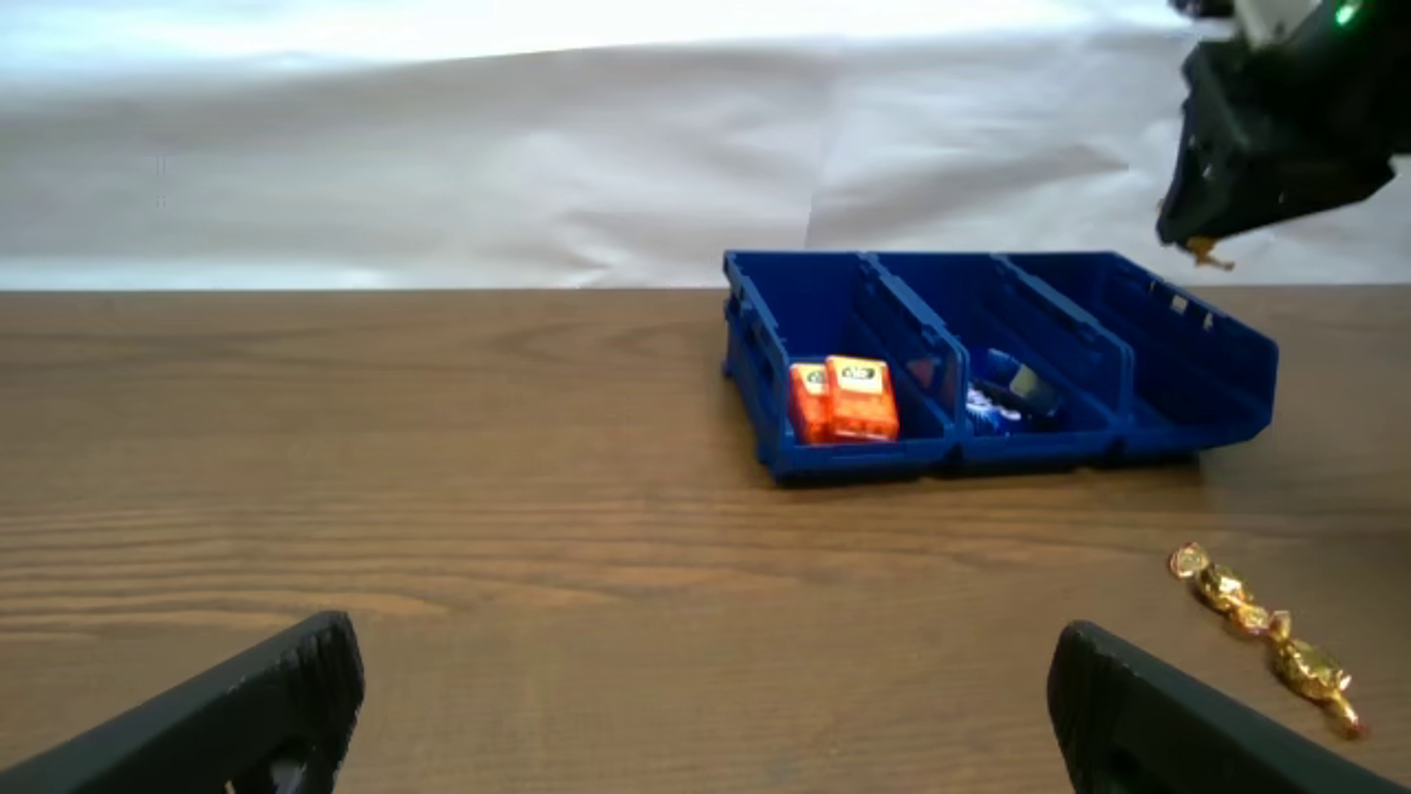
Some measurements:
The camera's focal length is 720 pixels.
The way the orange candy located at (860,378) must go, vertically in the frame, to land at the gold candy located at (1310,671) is down.
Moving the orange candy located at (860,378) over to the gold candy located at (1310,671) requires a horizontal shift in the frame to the right.
